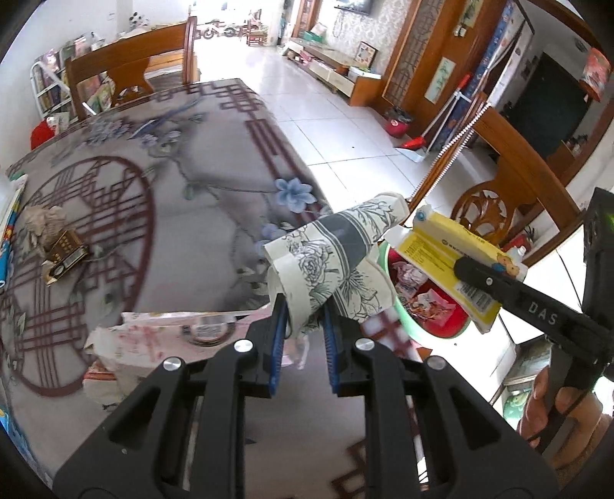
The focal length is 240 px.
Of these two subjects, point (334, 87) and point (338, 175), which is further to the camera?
point (334, 87)

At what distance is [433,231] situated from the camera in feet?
0.59

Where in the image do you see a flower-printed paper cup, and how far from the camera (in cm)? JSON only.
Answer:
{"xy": [334, 261], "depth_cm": 10.9}

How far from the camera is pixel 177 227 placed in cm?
26.5

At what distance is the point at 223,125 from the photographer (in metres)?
0.40

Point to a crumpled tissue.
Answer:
(42, 223)

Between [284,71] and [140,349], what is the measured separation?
340.1 cm

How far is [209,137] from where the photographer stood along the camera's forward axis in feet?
1.21

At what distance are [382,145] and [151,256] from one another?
2.01 m

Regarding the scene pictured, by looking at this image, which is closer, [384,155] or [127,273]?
[127,273]

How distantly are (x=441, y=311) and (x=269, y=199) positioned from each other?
411 mm

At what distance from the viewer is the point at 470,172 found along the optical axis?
2057mm

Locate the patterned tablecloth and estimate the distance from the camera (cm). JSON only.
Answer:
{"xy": [184, 215], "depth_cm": 27.7}

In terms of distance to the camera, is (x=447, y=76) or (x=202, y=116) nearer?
(x=202, y=116)

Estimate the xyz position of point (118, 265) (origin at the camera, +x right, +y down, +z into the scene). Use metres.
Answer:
(-0.229, 0.030, 0.221)

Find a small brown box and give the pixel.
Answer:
[65, 253]

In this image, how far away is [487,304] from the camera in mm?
136

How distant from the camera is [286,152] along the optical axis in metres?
0.38

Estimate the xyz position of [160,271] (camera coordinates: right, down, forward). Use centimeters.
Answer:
(-16.5, 3.5, 23.2)

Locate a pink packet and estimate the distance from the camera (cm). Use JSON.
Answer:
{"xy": [180, 338], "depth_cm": 13.9}

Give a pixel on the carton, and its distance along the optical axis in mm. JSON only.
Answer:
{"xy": [445, 265], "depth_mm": 174}

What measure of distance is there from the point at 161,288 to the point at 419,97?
2.48 m

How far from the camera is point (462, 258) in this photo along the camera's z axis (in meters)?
0.16
